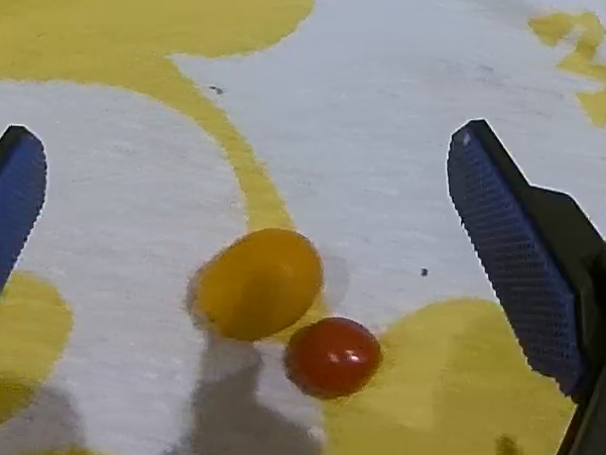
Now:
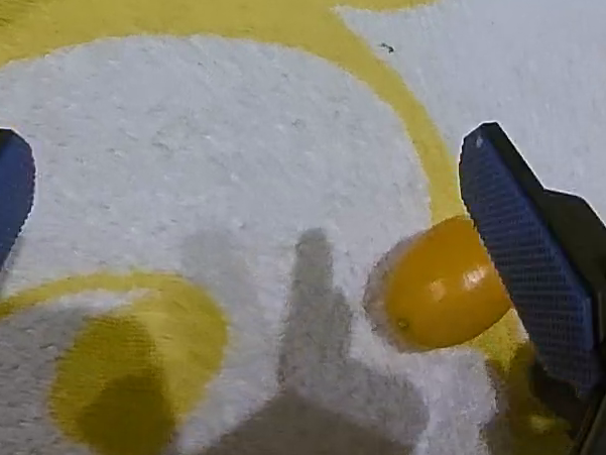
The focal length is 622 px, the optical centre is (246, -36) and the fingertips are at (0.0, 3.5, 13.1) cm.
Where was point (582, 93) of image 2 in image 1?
[400, 123]
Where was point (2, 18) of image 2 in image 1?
out of view
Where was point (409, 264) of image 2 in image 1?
[220, 268]
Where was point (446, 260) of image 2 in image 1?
[252, 266]
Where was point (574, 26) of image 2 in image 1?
[399, 65]
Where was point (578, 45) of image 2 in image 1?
[400, 81]
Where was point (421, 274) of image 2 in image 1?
[229, 277]
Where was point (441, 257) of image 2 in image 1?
[247, 263]
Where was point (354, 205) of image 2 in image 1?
[171, 218]
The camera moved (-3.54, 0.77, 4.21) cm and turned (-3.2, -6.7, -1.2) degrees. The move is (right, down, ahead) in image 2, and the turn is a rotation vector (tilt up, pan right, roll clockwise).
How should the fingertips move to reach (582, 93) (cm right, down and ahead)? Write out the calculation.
Match in image 1: (400, 123)
Lens distortion: too large to triangulate
Estimated depth ≈ 22.2 cm
Right of the camera ≈ 13.7 cm
Down from the camera ≈ 5.2 cm
From the fingertips = (right, down, depth) - fingertips = (13.7, 5.2, 22.2) - (0.0, 3.5, 13.1) = (13.7, 1.7, 9.1) cm
Between the fingers? no
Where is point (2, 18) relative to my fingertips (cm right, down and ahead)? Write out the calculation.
Match in image 1: out of view, so can't triangulate
Estimated depth ≈ 19.5 cm
Right of the camera ≈ -8.1 cm
Down from the camera ≈ 1.8 cm
From the fingertips = (right, down, depth) - fingertips = (-8.1, 1.8, 19.5) - (0.0, 3.5, 13.1) = (-8.1, -1.7, 6.4) cm
Between the fingers? no
